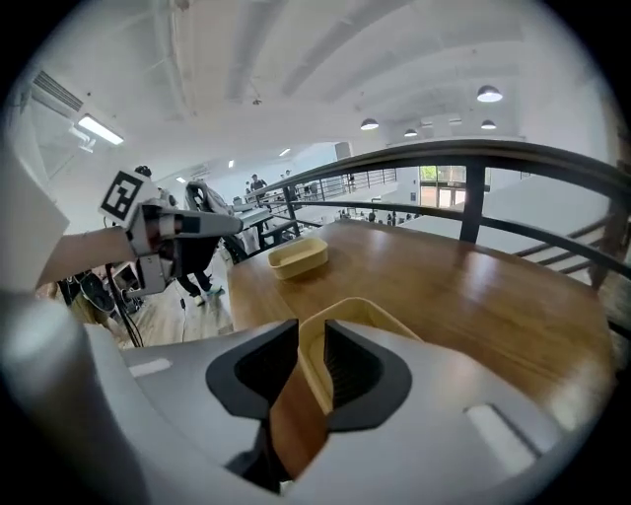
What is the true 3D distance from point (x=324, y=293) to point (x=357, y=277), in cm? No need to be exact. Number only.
8
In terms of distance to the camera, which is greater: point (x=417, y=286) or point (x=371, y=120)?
point (x=371, y=120)
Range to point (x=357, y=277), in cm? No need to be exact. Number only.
33
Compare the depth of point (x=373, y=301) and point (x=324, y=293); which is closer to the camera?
point (x=373, y=301)
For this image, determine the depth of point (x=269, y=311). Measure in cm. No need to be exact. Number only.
30
